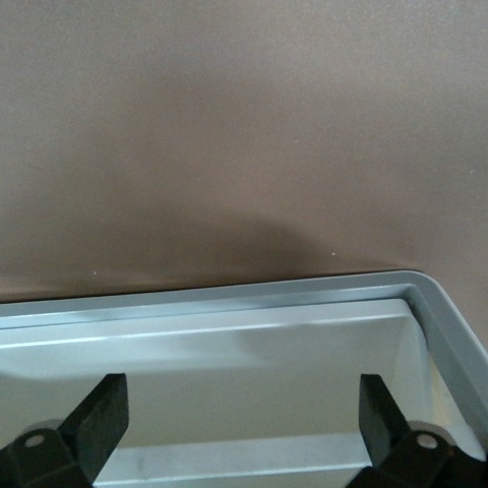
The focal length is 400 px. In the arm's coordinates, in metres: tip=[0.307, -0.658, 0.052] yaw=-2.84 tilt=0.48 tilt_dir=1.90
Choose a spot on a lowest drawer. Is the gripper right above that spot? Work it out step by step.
Lowest drawer: pixel (246, 376)
Spot straight below the gripper: (246, 335)
Offset right in the image ≈ -0.002 m
Offset up in the image ≈ -0.032 m
Image right, in the arm's axes = (cos(yaw), sin(yaw)) = (cos(-2.84), sin(-2.84)) = (-0.955, -0.297)
Image up, in the arm's axes = (-sin(yaw), cos(yaw)) = (0.297, -0.955)
Move = offset right × image right + offset up × image up = -0.002 × (-0.955, -0.297) + (-0.032) × (0.297, -0.955) = (-0.008, 0.031) m
New position = tip + move = (0.307, -0.658) + (-0.008, 0.031) = (0.299, -0.627) m
Distance to move = √((-0.008)² + 0.031²) = 0.032 m
Lined up (within 0.02 m)? 0.032 ≥ 0.02, so no
